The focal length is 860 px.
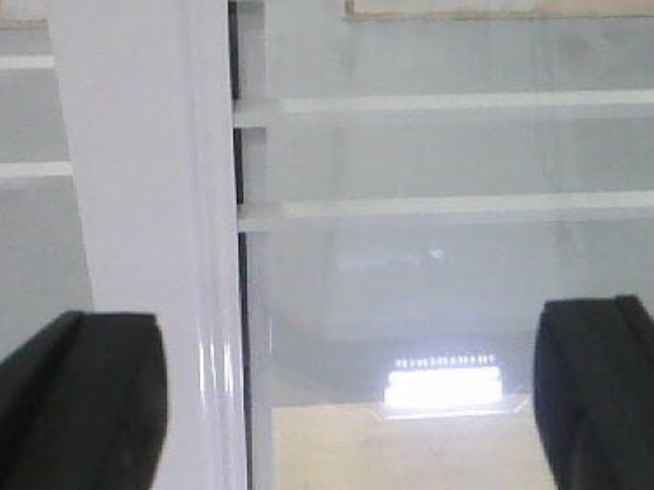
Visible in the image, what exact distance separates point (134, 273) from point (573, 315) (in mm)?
375

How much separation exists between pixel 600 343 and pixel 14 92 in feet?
1.303

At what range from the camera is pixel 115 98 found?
0.392 m

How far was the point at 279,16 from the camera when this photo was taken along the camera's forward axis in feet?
1.296

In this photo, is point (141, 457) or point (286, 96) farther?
point (286, 96)

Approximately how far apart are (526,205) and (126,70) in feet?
0.709

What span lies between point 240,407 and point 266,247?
0.107 metres

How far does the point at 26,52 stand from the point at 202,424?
9.29 inches

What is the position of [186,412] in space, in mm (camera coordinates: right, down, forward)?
(-81, 96, 518)

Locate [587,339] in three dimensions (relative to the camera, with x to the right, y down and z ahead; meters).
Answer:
(0.030, 0.011, 0.102)

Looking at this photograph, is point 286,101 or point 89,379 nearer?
point 89,379

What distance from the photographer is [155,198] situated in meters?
0.426

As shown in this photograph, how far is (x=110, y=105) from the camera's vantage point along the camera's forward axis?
0.394 metres

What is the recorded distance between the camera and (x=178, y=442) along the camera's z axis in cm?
53.6

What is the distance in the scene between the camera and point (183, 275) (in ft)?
1.489

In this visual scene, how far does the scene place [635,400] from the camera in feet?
0.305

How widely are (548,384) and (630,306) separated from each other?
0.014 metres

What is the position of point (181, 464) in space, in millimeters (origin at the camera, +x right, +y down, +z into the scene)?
(-87, 132, 547)

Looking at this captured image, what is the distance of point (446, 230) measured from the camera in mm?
463

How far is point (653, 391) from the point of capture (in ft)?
0.308

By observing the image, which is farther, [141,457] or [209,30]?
[209,30]
